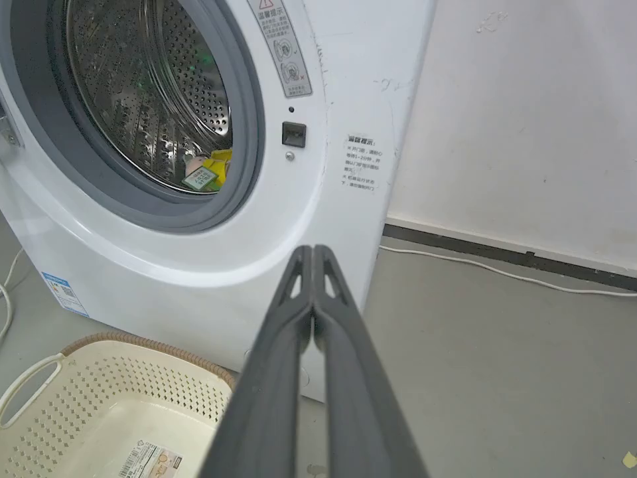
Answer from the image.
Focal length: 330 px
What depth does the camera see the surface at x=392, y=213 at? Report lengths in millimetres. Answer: Approximately 904 millimetres
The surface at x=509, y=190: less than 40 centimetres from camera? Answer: No
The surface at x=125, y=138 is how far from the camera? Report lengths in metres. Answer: Approximately 0.497 metres
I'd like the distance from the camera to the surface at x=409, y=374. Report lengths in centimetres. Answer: Approximately 63.4 centimetres
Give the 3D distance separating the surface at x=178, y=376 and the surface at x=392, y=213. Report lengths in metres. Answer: Approximately 0.654 metres
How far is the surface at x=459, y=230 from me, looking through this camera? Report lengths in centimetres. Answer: Approximately 87.1 centimetres
